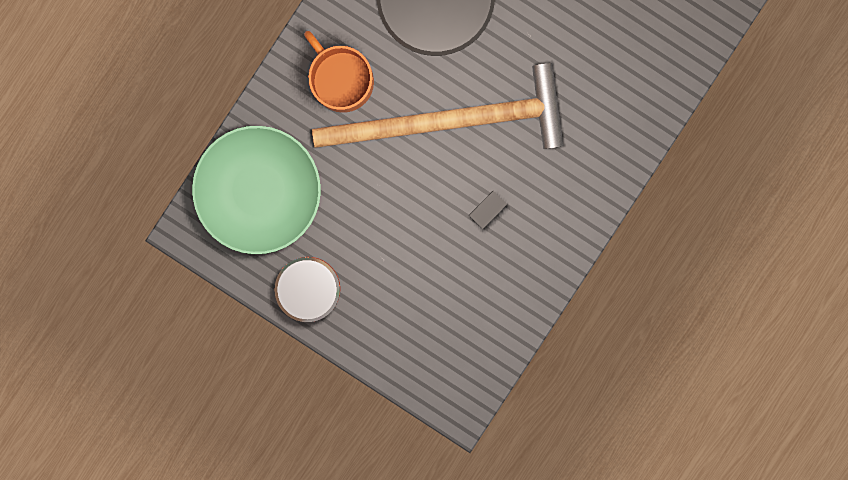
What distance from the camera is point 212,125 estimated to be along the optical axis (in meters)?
3.76

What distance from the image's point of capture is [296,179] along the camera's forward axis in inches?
113.16

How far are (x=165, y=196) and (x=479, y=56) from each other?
103.3 cm

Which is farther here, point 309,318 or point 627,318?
point 627,318

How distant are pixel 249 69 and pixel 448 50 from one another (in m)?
0.95

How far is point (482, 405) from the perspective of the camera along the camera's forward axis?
2.89 meters

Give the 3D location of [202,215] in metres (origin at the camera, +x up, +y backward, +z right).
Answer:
(0.032, -2.847, -0.289)

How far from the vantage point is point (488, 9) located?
9.386ft

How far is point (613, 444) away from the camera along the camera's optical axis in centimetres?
376.7

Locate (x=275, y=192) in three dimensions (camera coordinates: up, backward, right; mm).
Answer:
(63, -2879, -196)

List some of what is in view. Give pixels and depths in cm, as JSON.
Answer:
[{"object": "can", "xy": [307, 289], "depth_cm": 285.0}, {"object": "mug", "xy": [340, 77], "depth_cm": 287.6}]

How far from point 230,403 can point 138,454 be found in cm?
18.2

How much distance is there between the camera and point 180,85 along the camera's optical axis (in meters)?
3.75

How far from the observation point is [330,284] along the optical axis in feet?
9.35

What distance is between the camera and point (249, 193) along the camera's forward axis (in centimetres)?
287.9

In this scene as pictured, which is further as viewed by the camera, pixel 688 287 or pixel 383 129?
pixel 688 287

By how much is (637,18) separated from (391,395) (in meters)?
0.59
